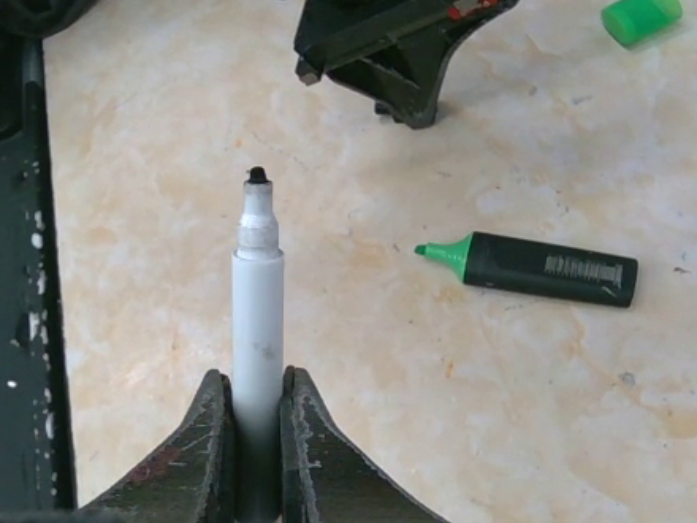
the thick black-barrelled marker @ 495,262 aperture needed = 24 mm
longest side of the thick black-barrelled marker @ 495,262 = 98 mm
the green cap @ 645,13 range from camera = 358 mm
